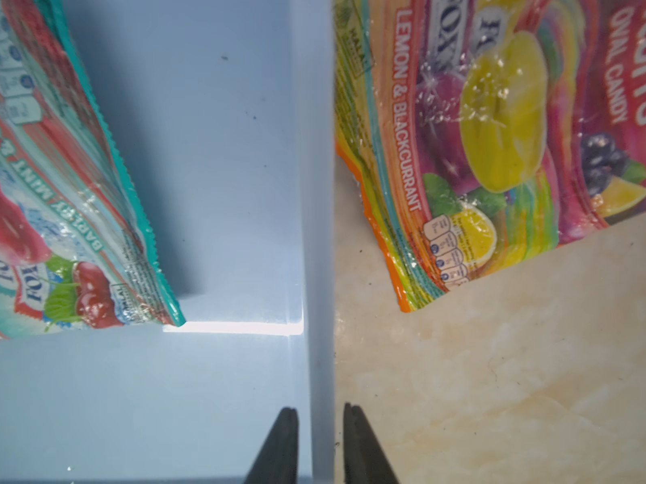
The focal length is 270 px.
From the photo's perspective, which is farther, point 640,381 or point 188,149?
point 640,381

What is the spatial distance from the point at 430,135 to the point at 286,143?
6.0cm

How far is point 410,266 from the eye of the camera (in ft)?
0.428

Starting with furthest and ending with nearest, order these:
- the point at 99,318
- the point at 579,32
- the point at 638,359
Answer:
the point at 638,359, the point at 99,318, the point at 579,32

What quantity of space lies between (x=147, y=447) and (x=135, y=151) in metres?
0.178

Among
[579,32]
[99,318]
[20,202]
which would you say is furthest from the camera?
[99,318]

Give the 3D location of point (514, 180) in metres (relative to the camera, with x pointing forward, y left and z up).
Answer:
(0.108, -0.075, 0.022)

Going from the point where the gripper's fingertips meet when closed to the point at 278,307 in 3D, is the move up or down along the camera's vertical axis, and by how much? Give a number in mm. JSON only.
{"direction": "up", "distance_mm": 22}

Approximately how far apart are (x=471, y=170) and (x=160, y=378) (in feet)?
0.634

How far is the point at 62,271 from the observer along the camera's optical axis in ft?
0.394

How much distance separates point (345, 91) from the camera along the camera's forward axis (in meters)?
0.105

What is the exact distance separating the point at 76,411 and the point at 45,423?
0.081 feet

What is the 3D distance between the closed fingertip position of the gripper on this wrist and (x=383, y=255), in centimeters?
7.0

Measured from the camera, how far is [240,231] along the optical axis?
0.134 m

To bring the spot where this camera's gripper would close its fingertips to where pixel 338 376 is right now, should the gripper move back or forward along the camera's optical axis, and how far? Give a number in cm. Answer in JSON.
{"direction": "forward", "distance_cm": 7.1}

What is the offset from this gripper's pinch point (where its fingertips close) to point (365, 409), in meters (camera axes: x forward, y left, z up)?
(0.079, -0.027, -0.046)

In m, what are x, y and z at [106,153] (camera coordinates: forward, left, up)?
(0.107, 0.084, 0.032)

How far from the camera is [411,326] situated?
154mm

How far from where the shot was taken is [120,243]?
0.118 m

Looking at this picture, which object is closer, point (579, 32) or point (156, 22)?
point (579, 32)

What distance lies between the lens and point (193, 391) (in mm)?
162

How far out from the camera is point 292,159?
0.408 ft

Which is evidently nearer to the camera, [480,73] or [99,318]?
[480,73]

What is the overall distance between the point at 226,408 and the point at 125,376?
0.205 feet

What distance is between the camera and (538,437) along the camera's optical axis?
179mm

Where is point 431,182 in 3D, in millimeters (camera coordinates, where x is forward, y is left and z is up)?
(113, -44, 22)

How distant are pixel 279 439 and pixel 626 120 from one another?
14.8cm
